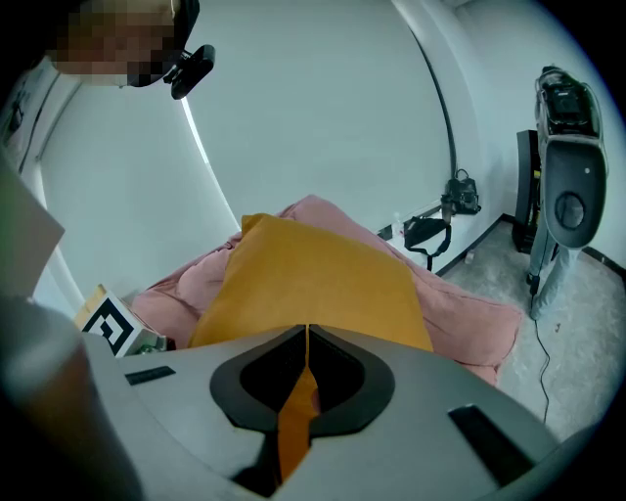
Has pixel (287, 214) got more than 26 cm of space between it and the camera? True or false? true
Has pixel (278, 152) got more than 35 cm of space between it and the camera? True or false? true
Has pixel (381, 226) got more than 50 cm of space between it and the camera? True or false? true
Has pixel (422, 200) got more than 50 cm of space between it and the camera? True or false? true
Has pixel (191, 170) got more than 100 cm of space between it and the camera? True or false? false
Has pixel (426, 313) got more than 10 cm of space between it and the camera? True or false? true
